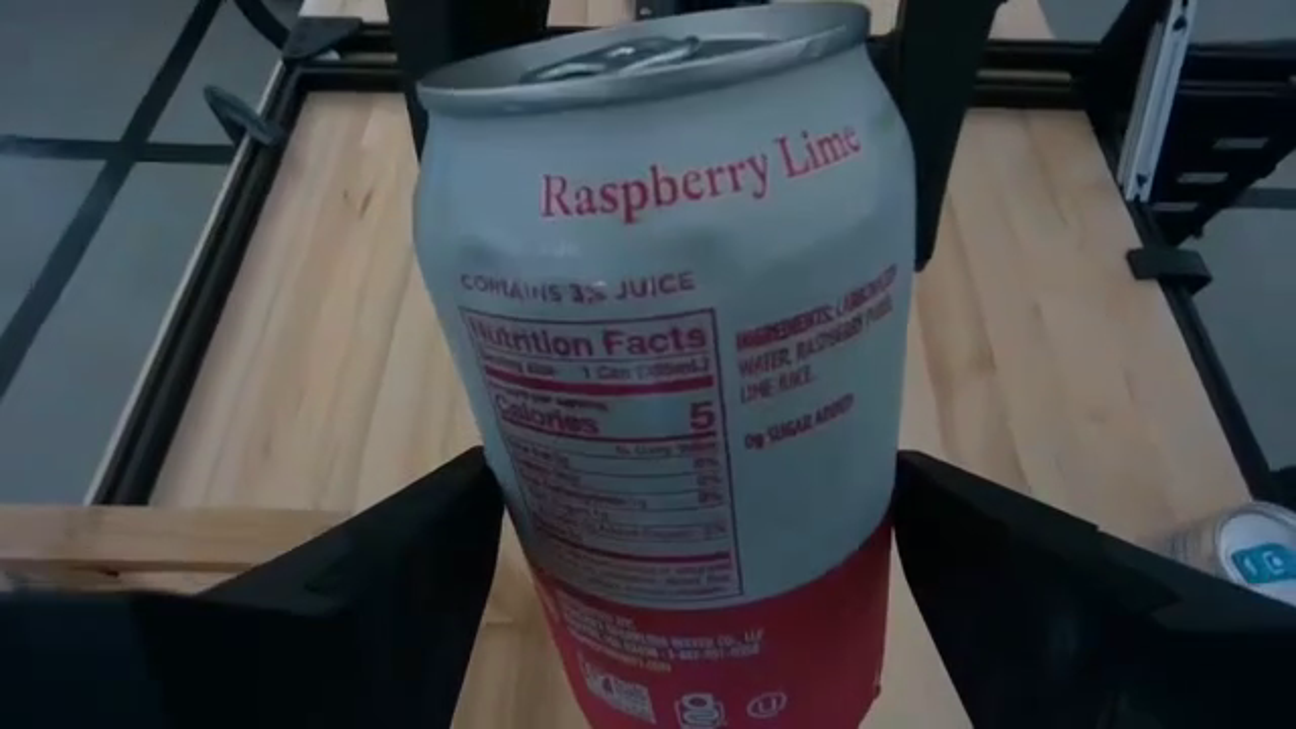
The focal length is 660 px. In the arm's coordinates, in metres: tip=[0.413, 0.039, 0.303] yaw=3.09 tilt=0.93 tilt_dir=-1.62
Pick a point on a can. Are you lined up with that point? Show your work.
Can: pixel (663, 219)
Where the gripper would land if lowered vertically: (712, 484)
Offset right in the picture ~ -0.008 m
Offset up in the picture ~ 0.000 m
Picture right, in the arm's axes = (cos(yaw), sin(yaw)) = (cos(3.09), sin(3.09)) = (-0.999, 0.052)
Picture up, in the arm's axes = (-sin(yaw), cos(yaw)) = (-0.052, -0.999)
Move = offset right * picture right + offset up * picture up = -0.008 * (-0.999, 0.052) + 0.000 * (-0.052, -0.999) = (0.008, 0.000) m
Target = tip + move = (0.413, 0.039) + (0.008, 0.000) = (0.421, 0.039) m
Length of the move = sqrt(0.008**2 + 0.000**2) = 0.008 m
Lined up (within 0.02 m)? 0.008 < 0.02, so yes
